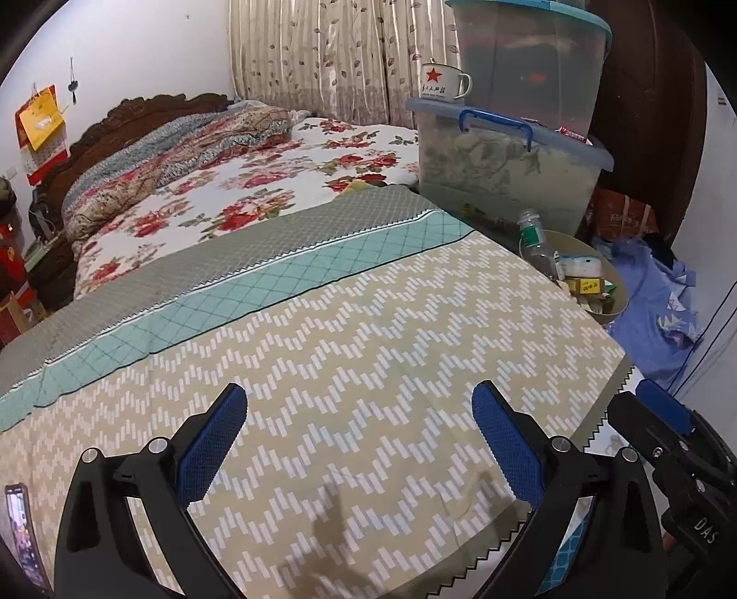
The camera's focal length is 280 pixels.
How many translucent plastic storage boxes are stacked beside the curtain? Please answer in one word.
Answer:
Two
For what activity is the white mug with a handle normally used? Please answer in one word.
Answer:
Drinking
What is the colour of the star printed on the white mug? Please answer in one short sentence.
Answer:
The star on the mug is red.
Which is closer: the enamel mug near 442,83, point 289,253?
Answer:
point 289,253
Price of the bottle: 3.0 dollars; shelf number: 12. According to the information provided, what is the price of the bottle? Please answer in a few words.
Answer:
3.0 dollars
